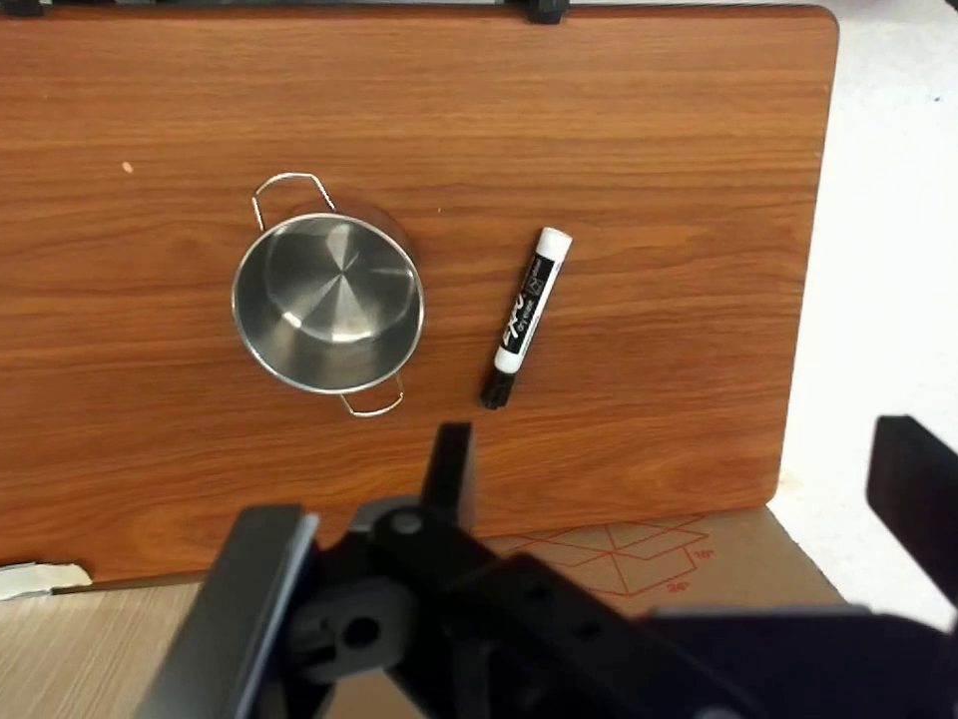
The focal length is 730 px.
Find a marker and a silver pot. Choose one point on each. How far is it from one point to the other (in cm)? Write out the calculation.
Marker: pixel (555, 241), depth ≈ 43.6 cm
Silver pot: pixel (329, 293), depth ≈ 43.5 cm
Difference in the image plane ≈ 13.7 cm
Depth difference = 43.6 - 43.5 = 0.1 cm
Total distance = √(difference in the image plane² + depth difference²) = √(13.7² + 0.1²) = 13.7 cm
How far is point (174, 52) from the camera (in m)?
0.374
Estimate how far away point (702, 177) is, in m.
0.446
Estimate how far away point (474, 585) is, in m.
0.092
